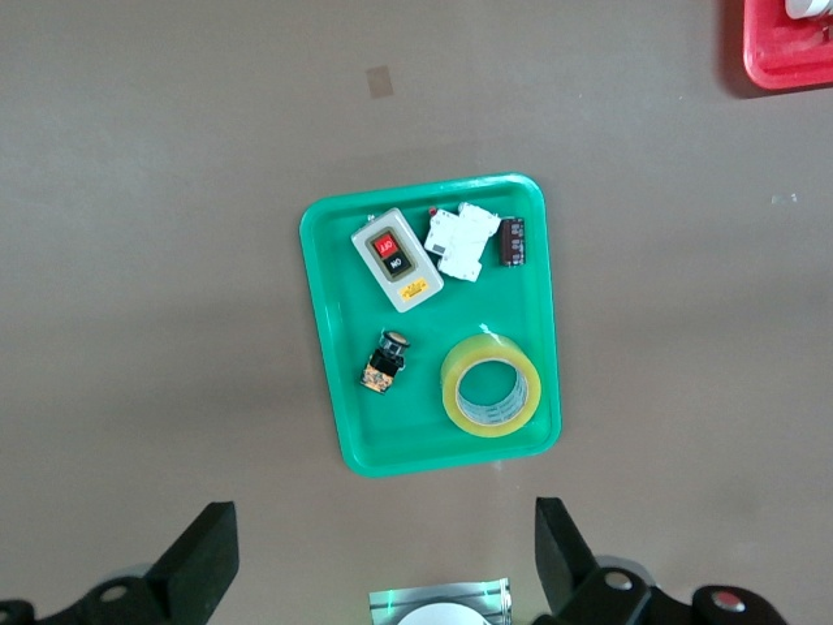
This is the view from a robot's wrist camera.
The true width of the tape at (x=504, y=417) is 109 mm.
The green tray at (x=395, y=432) has a width of 264 mm.
